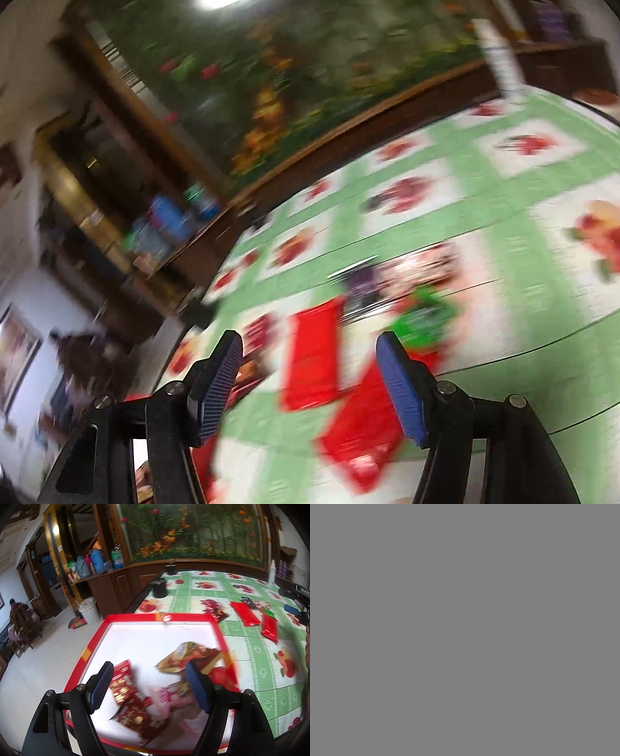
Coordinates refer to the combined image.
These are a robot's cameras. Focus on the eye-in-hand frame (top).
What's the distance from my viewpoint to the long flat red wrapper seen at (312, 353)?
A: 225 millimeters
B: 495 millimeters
A

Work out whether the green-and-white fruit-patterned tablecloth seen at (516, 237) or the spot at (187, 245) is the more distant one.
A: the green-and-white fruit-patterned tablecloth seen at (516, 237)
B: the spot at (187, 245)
B

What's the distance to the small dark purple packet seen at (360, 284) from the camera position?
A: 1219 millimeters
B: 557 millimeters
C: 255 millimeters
C

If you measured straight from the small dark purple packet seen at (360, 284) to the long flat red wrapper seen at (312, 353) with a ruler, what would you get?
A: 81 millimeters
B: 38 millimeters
A

